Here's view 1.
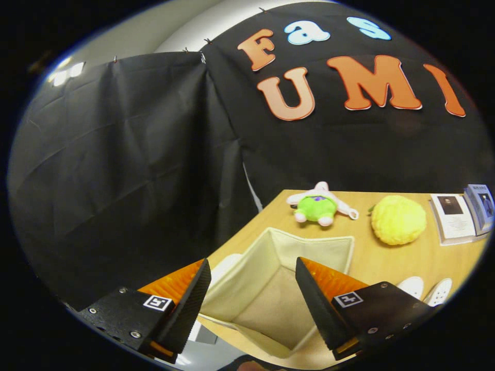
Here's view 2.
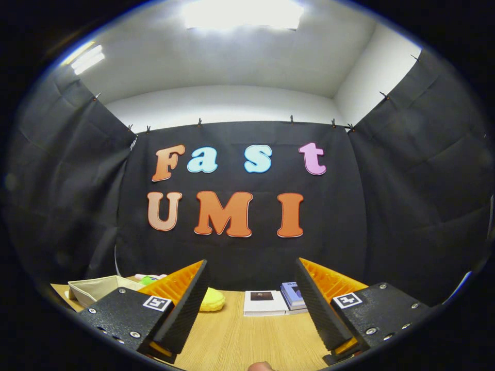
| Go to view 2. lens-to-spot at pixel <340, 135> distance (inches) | 45 |
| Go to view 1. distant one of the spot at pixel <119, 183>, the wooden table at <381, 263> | spot at pixel <119, 183> |
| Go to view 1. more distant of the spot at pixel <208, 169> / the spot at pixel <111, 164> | spot at pixel <208, 169> |
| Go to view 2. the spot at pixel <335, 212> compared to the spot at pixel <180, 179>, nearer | spot at pixel <335, 212> |
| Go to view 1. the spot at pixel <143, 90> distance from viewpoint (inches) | 27 |
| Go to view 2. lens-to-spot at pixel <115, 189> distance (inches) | 43 |
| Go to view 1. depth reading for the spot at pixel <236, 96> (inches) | 38 |
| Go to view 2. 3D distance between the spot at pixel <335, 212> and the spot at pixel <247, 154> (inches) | 29 |
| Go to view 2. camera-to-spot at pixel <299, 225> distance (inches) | 37 |
